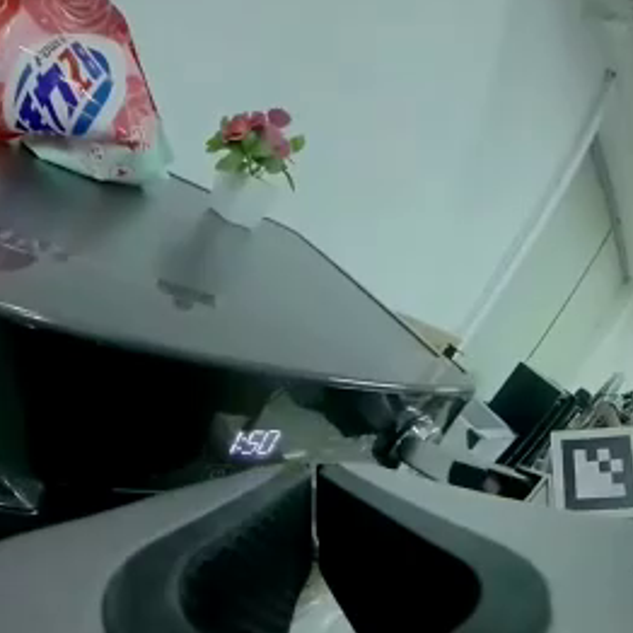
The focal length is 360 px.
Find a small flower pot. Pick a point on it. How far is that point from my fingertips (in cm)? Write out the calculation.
Where the fingertips would meet: pixel (332, 456), depth ≈ 11.0 cm
Small flower pot: pixel (242, 199), depth ≈ 46.2 cm
Ahead = object depth - fingertip depth = 46.2 - 11.0 = 35.2 cm
Right of the fingertips ≈ -9.2 cm
Down from the fingertips ≈ -17.1 cm
Distance = √(ahead² + right² + down²) = √(35.2² + (-9.2)² + (-17.1)²) = 40.2 cm
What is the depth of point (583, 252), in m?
2.77
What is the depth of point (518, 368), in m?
2.21
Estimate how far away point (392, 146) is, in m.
1.13
